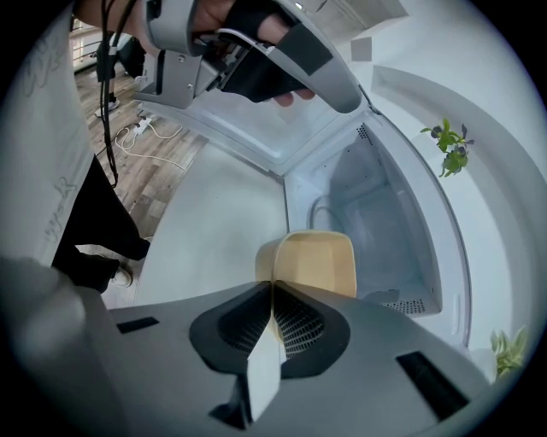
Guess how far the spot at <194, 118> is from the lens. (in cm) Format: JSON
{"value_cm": 18.0}
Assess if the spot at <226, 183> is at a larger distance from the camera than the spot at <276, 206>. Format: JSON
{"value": false}
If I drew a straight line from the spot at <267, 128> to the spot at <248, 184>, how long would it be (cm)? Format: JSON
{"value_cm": 11.5}
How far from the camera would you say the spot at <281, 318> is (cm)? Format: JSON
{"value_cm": 9.5}
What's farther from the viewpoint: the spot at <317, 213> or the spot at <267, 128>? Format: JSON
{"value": "spot at <317, 213>"}
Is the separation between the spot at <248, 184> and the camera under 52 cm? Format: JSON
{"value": true}
